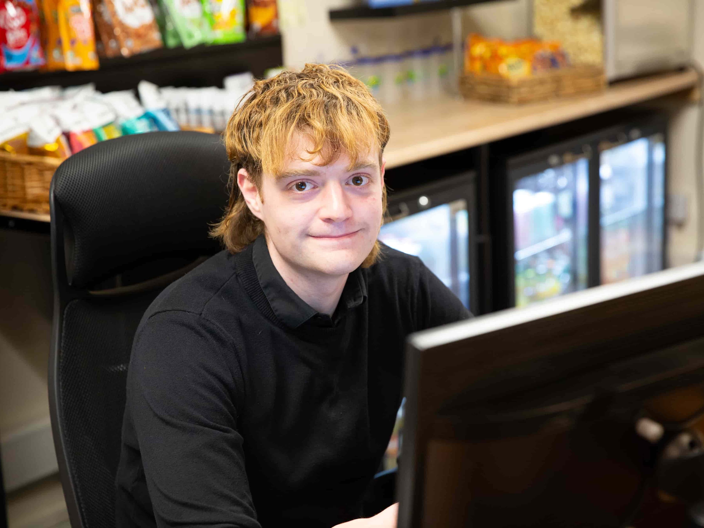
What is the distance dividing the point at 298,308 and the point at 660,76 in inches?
113

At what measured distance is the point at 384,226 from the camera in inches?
95.2

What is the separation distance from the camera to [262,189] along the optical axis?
47.7 inches

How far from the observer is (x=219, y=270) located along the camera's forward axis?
124 centimetres

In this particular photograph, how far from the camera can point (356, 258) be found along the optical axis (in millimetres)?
1169

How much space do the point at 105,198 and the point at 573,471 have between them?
2.99ft

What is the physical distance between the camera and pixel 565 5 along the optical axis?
334cm

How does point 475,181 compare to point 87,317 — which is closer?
point 87,317

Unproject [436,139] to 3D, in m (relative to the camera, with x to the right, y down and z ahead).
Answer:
(0.25, -0.37, 2.40)

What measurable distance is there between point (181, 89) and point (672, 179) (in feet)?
8.68

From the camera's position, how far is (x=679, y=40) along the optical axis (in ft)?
11.4

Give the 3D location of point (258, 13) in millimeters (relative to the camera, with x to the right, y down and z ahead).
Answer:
(-286, -771, 2505)

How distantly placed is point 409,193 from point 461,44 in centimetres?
131

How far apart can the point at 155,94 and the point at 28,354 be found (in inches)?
32.5

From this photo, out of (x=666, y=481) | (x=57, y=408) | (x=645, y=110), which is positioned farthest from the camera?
(x=645, y=110)

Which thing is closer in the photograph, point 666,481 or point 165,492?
point 666,481

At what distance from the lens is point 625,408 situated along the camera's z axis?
2.06 feet

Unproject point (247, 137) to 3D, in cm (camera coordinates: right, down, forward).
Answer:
(-16, -19, 122)

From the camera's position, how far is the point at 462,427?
603 millimetres

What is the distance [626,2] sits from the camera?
125 inches

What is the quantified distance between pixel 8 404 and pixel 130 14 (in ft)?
3.71

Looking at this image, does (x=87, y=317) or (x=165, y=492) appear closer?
(x=165, y=492)

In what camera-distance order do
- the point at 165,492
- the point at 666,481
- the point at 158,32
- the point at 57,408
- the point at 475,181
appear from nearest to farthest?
the point at 666,481 < the point at 165,492 < the point at 57,408 < the point at 158,32 < the point at 475,181
